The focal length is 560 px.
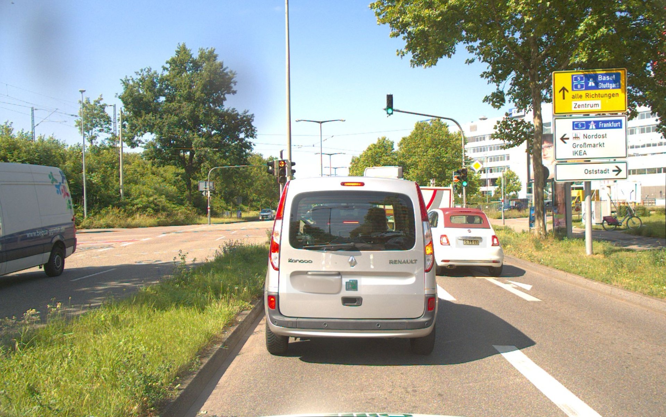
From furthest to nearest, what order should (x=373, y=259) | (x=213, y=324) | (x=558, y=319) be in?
1. (x=558, y=319)
2. (x=213, y=324)
3. (x=373, y=259)

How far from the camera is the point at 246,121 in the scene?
74.5m

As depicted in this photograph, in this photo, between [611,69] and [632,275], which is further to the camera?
[611,69]

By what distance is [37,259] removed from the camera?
12914mm

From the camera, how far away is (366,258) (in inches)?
210

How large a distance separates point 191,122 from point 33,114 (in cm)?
2242

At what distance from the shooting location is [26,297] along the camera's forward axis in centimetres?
1048

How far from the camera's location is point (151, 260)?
696 inches

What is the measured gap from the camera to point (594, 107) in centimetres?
1543

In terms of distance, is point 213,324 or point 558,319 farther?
point 558,319

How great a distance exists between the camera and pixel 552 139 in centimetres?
1550

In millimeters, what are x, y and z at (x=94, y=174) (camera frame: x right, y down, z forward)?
(-20259, -2384, 46445)

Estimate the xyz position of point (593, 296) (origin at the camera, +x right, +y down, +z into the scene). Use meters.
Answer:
(4.50, 1.53, 9.89)

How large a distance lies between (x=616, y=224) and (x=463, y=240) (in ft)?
60.2

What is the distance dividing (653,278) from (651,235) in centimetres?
1455

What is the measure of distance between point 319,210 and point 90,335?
2958mm

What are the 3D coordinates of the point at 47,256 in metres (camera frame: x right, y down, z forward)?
(-6.93, 1.17, 13.34)

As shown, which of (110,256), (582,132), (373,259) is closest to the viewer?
(373,259)

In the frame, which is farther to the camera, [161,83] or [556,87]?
[161,83]

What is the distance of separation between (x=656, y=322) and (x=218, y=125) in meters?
65.6

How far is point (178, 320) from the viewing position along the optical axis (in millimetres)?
5909

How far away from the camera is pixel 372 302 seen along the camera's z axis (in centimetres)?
529

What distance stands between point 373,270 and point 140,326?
2.54 meters
